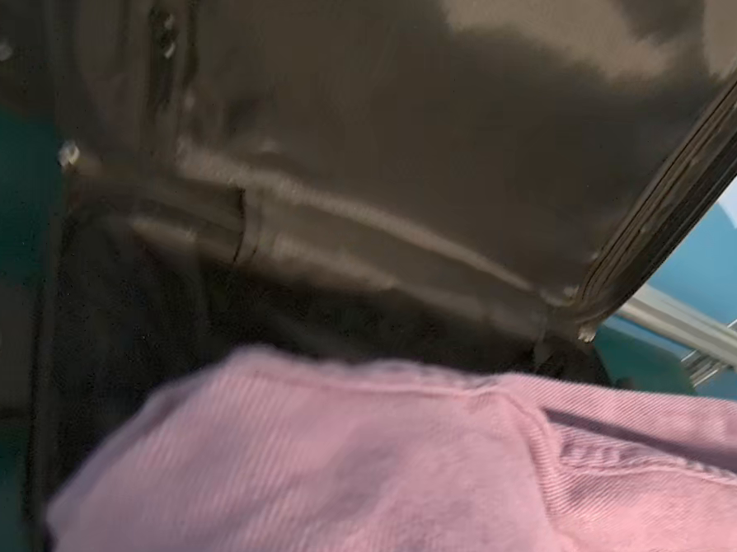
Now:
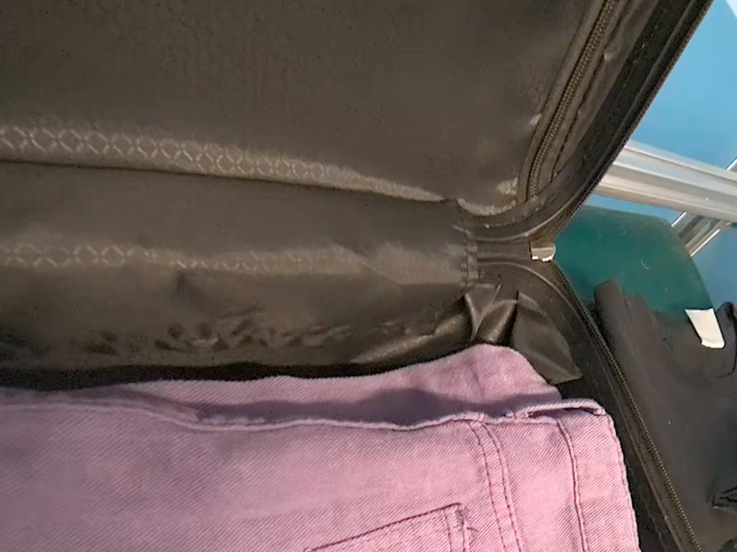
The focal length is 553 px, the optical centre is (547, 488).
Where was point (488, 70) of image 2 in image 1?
[575, 225]
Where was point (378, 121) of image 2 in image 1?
[511, 239]
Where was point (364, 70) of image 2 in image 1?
[512, 213]
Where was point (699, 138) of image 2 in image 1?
[706, 299]
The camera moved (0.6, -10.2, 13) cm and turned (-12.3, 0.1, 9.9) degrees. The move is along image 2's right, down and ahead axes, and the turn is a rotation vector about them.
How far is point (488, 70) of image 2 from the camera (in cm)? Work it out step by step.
Match in image 1: (575, 225)
Lens distortion: small, but non-square pixels can throw off triangulation
Depth by eye ≈ 22.6 cm
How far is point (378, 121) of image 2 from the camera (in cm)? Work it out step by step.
Match in image 1: (511, 239)
Lens distortion: small, but non-square pixels can throw off triangulation
Depth by eye ≈ 22.1 cm
